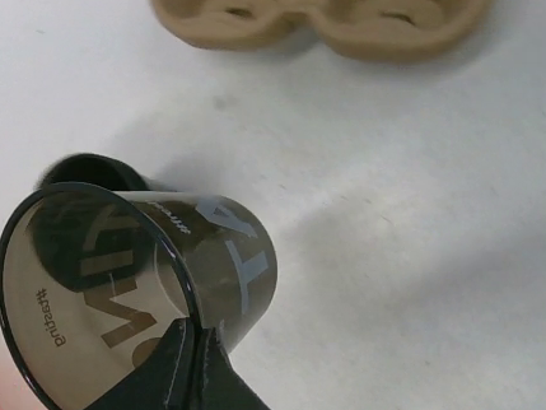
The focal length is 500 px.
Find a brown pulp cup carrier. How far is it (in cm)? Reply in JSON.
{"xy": [257, 4], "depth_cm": 34.0}
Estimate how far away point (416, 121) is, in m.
0.344
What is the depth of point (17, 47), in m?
0.470
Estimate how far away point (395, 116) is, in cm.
34.9
